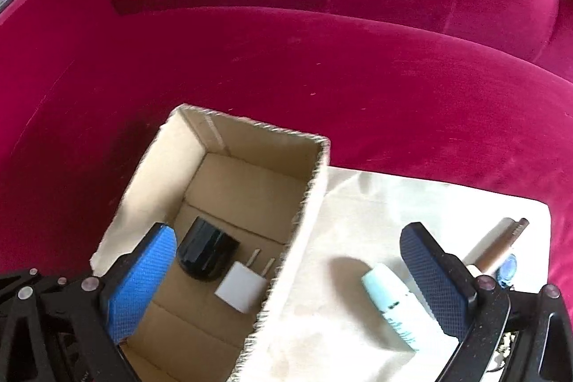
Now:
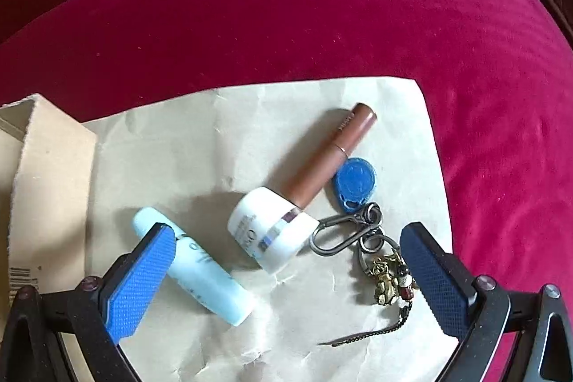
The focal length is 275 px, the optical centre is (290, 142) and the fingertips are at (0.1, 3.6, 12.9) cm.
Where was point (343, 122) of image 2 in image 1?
[515, 230]
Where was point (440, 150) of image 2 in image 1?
[550, 256]
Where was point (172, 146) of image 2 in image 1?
[401, 217]
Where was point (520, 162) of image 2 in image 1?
out of view
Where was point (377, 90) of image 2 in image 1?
[533, 210]
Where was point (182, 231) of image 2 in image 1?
[411, 291]
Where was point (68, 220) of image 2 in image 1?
[300, 254]
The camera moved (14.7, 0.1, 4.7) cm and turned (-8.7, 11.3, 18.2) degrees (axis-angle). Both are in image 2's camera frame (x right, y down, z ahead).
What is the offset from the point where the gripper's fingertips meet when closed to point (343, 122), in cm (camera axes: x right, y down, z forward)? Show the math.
In image 1: (515, 230)
Lens distortion: too large to triangulate
Estimated depth ≈ 18.2 cm
Right of the camera = (x - centre x) × depth / focal length = (343 - 290) × 18.2 / 275 = 3.5 cm
Down from the camera = (y - centre y) × depth / focal length = (122 - 142) × 18.2 / 275 = -1.3 cm
Offset = (right, down, depth) - fingertips = (3.5, -1.3, 18.2) - (0.1, 3.6, 12.9) = (3.4, -4.9, 5.3) cm
Would the fingertips close on that exact spot? no
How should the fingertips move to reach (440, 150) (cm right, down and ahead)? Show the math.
In image 1: (550, 256)
Lens distortion: too large to triangulate
Estimated depth ≈ 18.7 cm
Right of the camera ≈ 11.5 cm
Down from the camera ≈ 0.6 cm
Offset = (right, down, depth) - fingertips = (11.5, 0.6, 18.7) - (0.1, 3.6, 12.9) = (11.4, -3.0, 5.8) cm
Would the fingertips close on that exact spot? no
